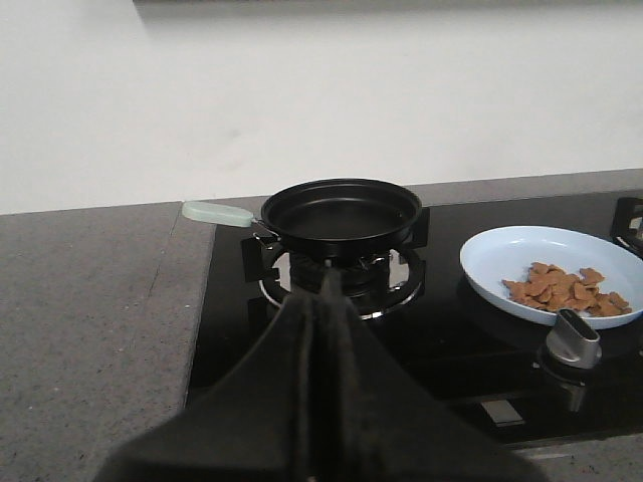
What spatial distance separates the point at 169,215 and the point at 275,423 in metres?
0.692

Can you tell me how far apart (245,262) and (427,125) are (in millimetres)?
410

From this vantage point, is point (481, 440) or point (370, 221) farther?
point (370, 221)

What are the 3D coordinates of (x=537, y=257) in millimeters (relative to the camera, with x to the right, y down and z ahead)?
(240, 43, 554)

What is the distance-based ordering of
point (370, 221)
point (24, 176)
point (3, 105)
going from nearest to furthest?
point (370, 221)
point (3, 105)
point (24, 176)

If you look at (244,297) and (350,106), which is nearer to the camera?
(244,297)

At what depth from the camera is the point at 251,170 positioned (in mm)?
767

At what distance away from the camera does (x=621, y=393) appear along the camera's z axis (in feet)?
1.229

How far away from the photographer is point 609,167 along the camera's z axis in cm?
84.6

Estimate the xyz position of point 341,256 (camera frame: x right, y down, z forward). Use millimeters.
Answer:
(17, 35, 451)

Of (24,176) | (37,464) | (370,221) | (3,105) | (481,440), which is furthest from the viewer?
(24,176)

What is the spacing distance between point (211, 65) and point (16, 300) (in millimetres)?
383

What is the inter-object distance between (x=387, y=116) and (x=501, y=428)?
19.97 inches

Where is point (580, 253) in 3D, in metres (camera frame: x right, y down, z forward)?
(0.288, 0.039, 0.556)

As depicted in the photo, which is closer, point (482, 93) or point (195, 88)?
point (195, 88)

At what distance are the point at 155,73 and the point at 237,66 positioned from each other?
11.3 cm

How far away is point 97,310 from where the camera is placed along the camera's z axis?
1.660 feet

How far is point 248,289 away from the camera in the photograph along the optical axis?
526mm

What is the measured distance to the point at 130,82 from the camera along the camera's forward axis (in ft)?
2.255

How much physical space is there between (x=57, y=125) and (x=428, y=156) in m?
0.552

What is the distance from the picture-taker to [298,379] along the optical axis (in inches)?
3.20

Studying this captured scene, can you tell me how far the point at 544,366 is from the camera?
404mm

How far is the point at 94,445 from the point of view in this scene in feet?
1.160
